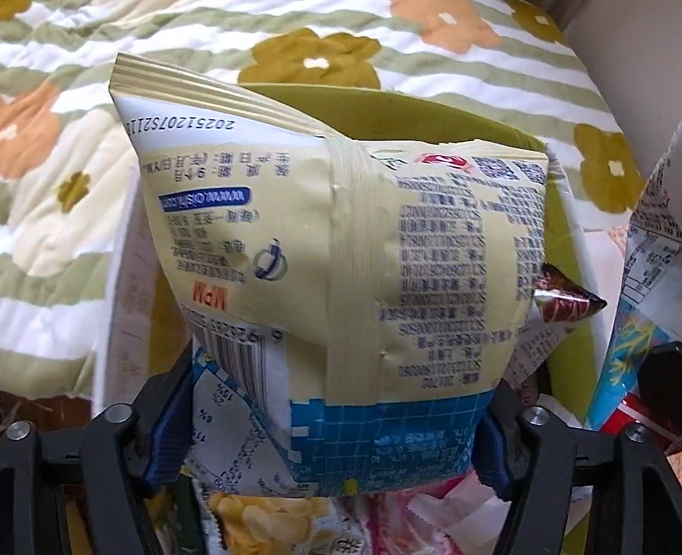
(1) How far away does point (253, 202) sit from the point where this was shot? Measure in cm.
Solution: 7.0
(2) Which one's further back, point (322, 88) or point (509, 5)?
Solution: point (509, 5)
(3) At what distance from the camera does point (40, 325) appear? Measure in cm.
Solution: 38.6
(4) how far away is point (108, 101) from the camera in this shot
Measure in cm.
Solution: 51.6
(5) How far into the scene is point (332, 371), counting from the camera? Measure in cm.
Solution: 7.4
